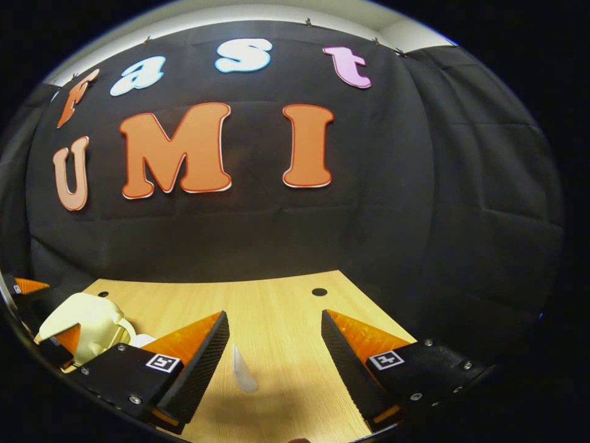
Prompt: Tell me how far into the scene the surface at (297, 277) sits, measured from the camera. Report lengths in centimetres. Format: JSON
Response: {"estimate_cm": 72.8}

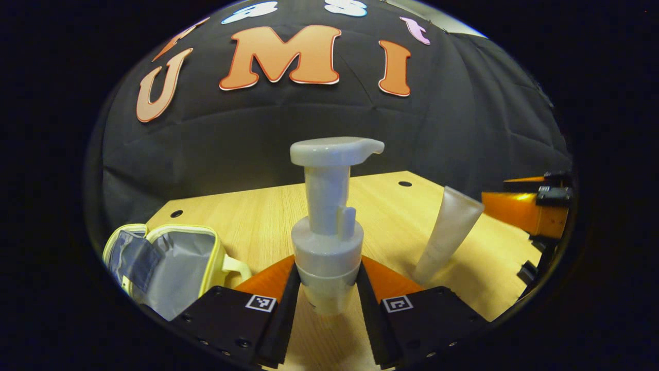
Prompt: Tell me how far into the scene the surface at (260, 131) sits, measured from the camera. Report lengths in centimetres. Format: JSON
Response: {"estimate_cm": 23.4}

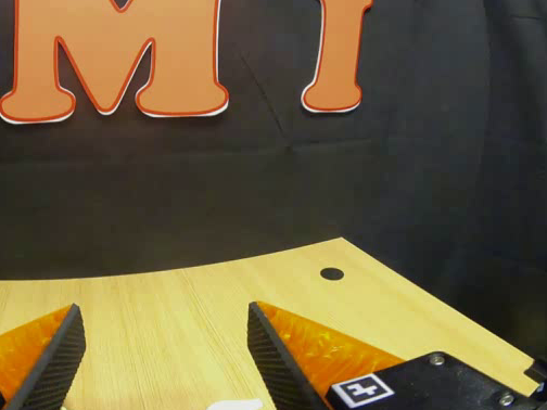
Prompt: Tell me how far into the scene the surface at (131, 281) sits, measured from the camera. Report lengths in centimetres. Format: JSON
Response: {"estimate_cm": 65.6}

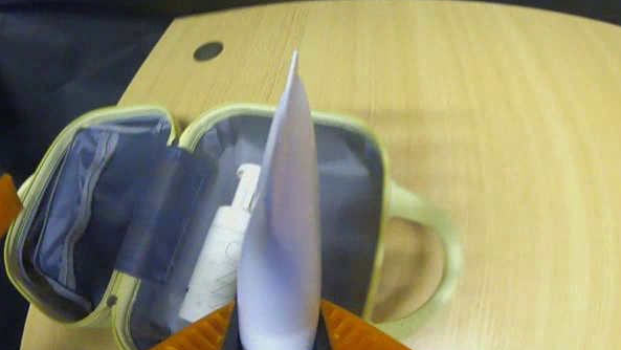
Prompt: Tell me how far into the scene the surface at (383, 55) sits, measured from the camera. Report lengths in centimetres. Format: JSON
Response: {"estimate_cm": 44.9}

